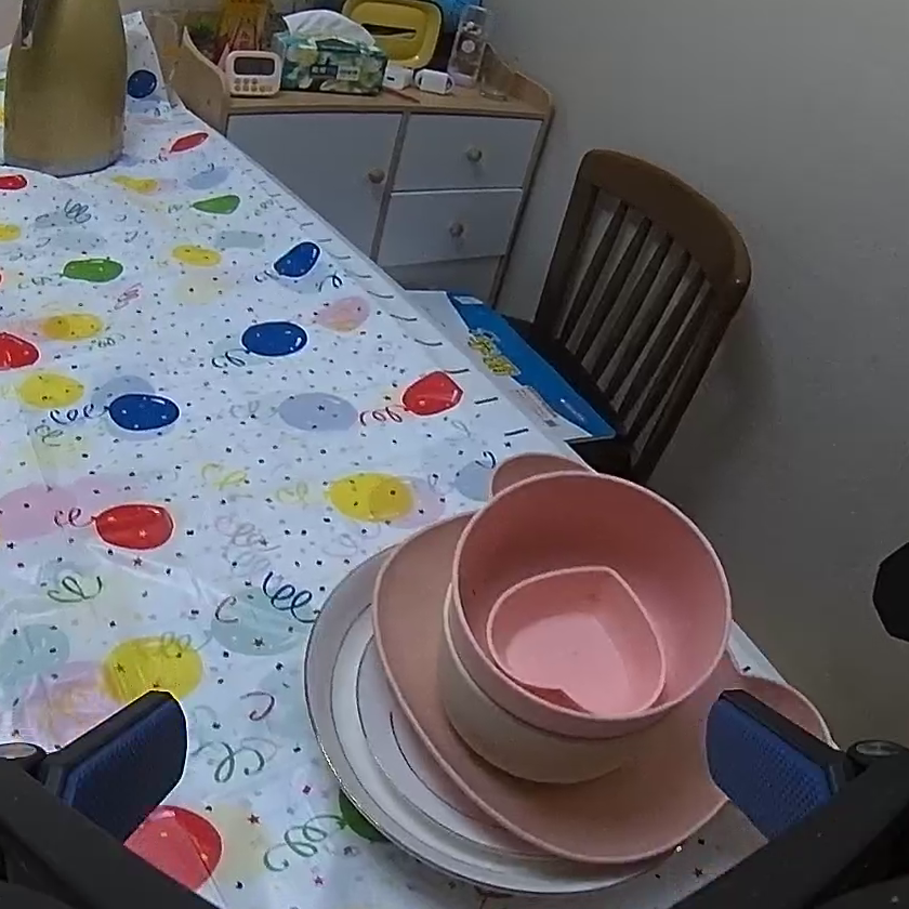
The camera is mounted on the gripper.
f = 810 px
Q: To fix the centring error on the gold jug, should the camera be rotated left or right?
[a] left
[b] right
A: [a]
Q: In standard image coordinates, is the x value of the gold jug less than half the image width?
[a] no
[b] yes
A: [b]
